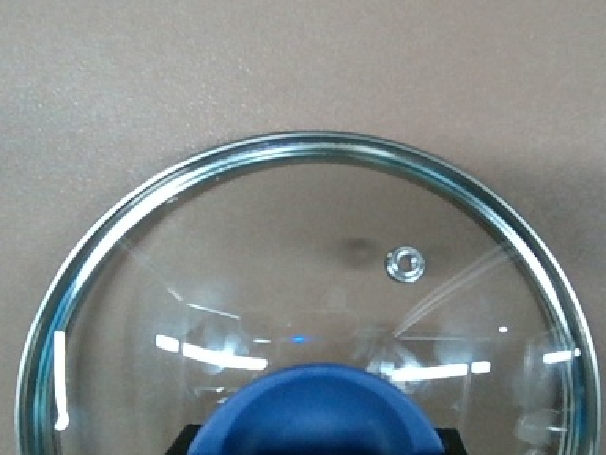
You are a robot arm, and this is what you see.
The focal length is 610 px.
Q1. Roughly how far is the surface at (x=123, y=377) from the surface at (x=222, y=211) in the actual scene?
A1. 2.3 inches

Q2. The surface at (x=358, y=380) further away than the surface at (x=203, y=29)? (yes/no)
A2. no

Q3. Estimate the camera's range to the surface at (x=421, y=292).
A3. 7.0 inches

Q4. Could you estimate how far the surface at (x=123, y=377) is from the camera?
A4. 7.4 inches

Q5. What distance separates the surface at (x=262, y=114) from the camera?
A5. 7.3 inches

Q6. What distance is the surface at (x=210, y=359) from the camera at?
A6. 7.3 inches

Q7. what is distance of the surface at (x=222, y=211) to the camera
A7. 7.2 inches

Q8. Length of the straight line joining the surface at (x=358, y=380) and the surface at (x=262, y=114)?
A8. 3.4 inches

